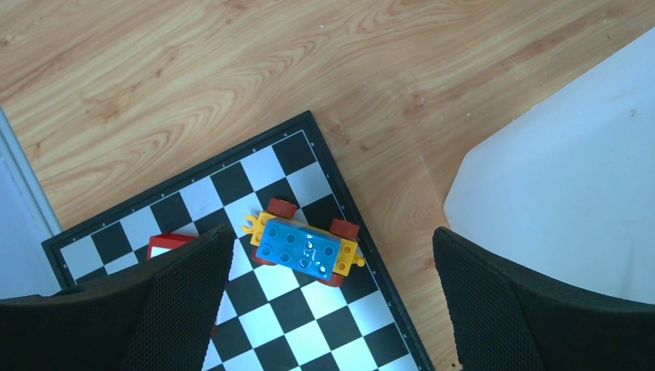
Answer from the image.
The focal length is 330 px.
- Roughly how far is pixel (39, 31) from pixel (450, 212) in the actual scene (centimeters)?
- Straight line: 49.4 cm.
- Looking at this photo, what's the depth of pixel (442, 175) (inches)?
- Pixel (442, 175) sits about 13.9 in away.
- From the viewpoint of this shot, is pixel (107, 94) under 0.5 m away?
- Yep
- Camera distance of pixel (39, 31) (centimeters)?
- Its depth is about 37.1 cm.
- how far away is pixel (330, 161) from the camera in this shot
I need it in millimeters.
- It's 337 mm away.
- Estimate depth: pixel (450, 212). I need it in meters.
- Maybe 0.338 m.
